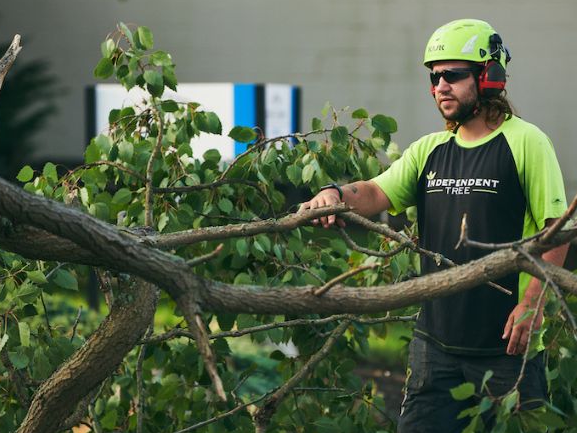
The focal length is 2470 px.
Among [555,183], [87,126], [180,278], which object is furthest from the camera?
[87,126]

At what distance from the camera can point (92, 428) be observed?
8.39 metres

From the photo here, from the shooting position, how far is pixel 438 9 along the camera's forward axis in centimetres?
2420

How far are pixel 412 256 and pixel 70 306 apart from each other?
31.6 feet

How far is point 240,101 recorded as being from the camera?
17441mm

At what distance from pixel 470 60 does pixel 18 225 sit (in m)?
1.97

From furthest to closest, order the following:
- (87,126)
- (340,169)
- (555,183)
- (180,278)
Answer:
(87,126) → (340,169) → (555,183) → (180,278)

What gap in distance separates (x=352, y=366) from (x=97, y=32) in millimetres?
17077

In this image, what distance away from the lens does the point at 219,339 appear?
327 inches

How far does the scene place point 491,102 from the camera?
289 inches

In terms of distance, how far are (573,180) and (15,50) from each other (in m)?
17.1

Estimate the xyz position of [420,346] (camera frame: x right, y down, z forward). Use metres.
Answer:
(0.41, 0.40, 7.66)

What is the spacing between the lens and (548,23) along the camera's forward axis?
23781 mm

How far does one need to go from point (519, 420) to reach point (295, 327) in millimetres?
2415

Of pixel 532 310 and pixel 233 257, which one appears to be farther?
pixel 233 257

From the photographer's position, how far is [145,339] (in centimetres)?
788

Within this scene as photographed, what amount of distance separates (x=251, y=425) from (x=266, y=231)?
148 centimetres

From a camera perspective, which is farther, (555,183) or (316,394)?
(316,394)

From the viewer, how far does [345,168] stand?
8.40 metres

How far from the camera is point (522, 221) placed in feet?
23.8

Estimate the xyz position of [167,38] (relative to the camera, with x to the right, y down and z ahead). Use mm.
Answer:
(-1212, -1783, 24740)

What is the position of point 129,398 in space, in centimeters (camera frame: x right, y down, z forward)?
(-57, 65, 886)
